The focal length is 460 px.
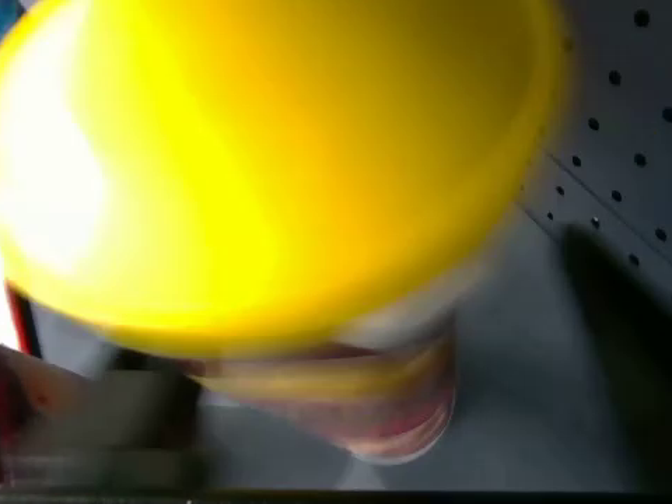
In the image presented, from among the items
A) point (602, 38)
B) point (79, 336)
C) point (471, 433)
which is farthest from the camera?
point (79, 336)

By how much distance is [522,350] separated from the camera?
231mm

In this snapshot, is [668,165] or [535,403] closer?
[668,165]

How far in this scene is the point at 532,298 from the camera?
243mm

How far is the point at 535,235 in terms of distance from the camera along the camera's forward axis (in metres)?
0.26

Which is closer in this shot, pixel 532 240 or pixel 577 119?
pixel 577 119

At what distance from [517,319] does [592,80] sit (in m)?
0.12

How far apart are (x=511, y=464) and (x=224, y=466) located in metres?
0.14

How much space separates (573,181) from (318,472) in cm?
18.9

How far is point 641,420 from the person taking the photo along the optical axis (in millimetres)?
206

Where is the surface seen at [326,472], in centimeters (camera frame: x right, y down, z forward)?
(-0.4, 10.4, 21.8)

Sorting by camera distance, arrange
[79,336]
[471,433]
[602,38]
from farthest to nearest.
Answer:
[79,336] → [471,433] → [602,38]

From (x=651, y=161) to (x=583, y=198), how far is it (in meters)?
0.05

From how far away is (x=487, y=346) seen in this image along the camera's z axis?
9.22 inches

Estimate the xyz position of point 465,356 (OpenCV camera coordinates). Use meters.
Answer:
(0.066, 0.054, 0.234)

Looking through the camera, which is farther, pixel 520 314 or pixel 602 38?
pixel 520 314

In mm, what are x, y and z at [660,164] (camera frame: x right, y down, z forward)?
(129, -35, 177)

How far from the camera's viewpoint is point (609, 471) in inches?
7.88

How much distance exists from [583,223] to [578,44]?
0.299 feet

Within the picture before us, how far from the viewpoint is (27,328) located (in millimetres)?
283

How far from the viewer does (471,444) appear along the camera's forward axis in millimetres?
214

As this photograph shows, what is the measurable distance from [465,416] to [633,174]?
13.3 cm

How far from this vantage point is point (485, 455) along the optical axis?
21.1cm
